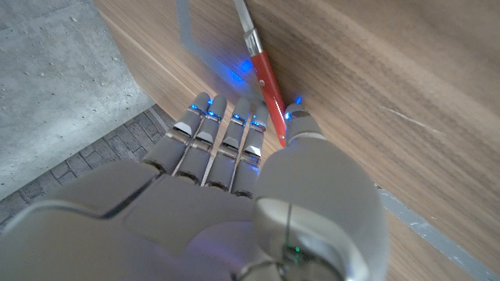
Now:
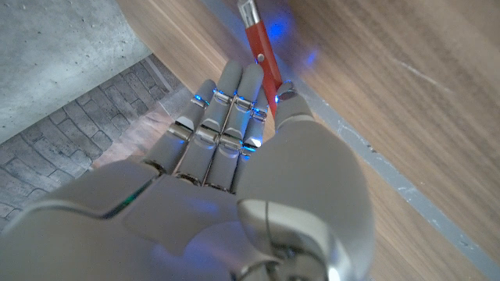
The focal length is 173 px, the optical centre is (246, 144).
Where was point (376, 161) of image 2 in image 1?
[383, 197]
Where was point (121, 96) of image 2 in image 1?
[124, 145]
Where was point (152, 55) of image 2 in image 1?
[155, 105]
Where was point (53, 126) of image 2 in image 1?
[54, 180]
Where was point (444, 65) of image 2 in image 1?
[427, 111]
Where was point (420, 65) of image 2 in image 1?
[407, 111]
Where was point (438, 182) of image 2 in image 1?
[449, 216]
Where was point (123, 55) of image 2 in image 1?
[127, 107]
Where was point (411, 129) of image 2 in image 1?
[411, 166]
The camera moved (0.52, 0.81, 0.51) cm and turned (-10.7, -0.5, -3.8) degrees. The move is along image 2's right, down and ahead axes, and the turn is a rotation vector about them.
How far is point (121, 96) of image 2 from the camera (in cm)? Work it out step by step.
In image 1: (124, 145)
Lens distortion: small
With the camera's turn undone = (124, 145) rotated by (10.7, 0.5, 3.8) degrees = (125, 104)
Disparity in y = 104 - 96 = 8 px, too small to triangulate
Depth by eye ≈ 36.3 cm
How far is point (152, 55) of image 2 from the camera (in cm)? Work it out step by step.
In image 1: (155, 105)
Lens distortion: small, but non-square pixels can throw off triangulation
Depth by eye ≈ 40.5 cm
